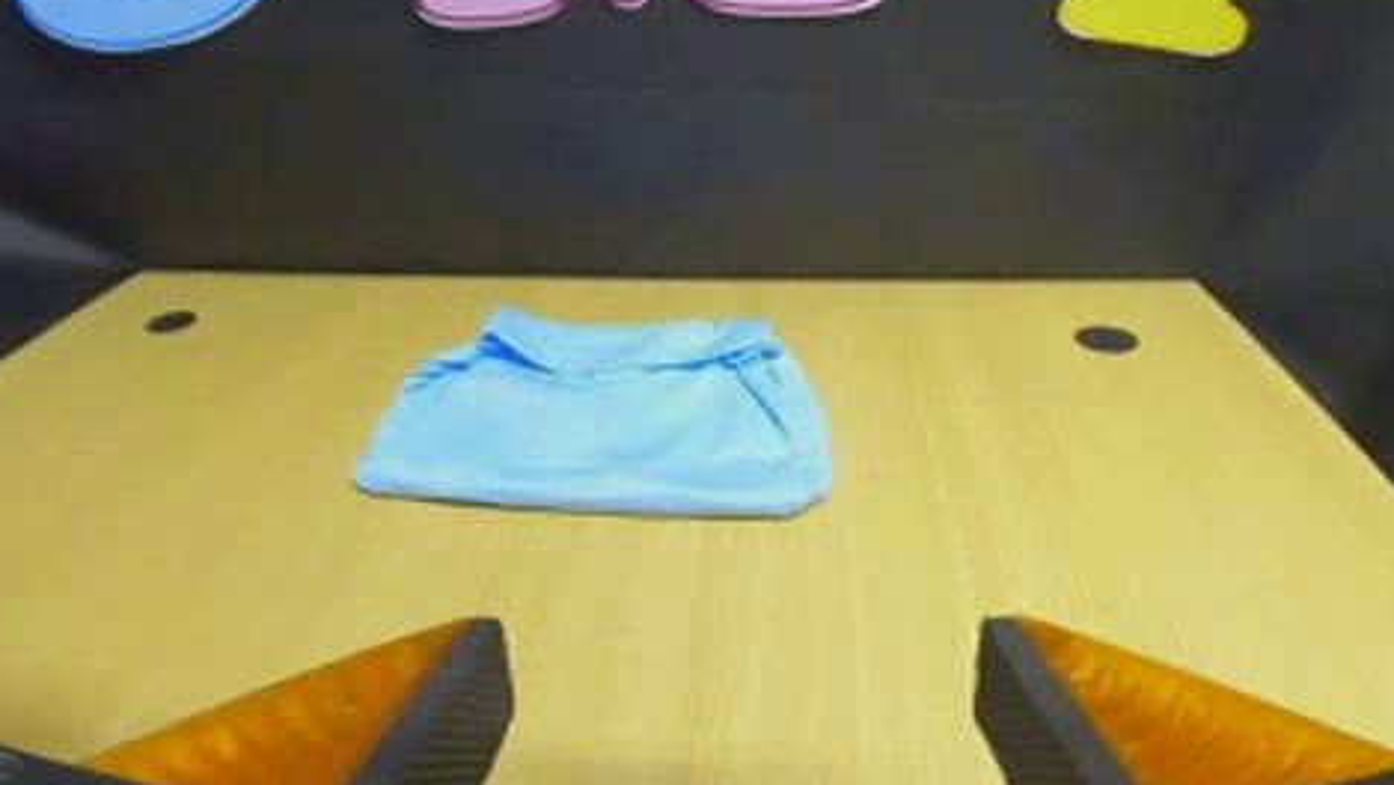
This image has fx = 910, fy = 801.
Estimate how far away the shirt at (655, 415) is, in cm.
67.5
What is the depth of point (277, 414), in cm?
62.8
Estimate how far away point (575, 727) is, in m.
0.376
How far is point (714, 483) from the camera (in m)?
0.566
